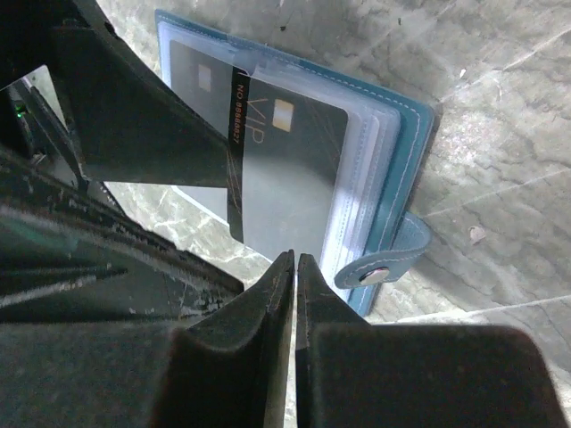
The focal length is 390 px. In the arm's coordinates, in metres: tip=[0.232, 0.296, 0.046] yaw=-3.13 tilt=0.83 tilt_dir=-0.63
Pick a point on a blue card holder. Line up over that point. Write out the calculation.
Blue card holder: pixel (399, 240)
Going straight down, the gripper lands at: (336, 237)
Offset right in the image ≈ 0.026 m
Offset up in the image ≈ 0.006 m
Image right, in the arm's axes = (cos(yaw), sin(yaw)) = (cos(-3.13), sin(-3.13)) = (-1.000, -0.012)
Image up, in the arm's axes = (-sin(yaw), cos(yaw)) = (0.012, -1.000)
Move = offset right × image right + offset up × image up = 0.026 × (-1.000, -0.012) + 0.006 × (0.012, -1.000) = (-0.026, -0.006) m
New position = tip + move = (0.232, 0.296) + (-0.026, -0.006) = (0.206, 0.290) m
Distance to move = √((-0.026)² + (-0.006)²) = 0.027 m
Already lined up (within 0.02 m)? 0.027 ≥ 0.02, so no
